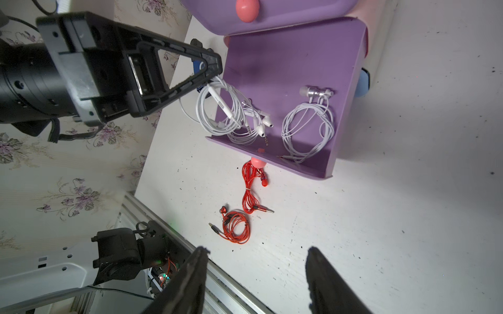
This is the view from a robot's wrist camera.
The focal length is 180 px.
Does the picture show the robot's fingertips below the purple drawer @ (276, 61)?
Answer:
yes
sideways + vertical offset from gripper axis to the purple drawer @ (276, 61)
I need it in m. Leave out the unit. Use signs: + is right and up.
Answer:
[0.035, 0.088]
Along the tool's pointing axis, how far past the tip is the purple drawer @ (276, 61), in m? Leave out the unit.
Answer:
0.242
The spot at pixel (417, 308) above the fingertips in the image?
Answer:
no
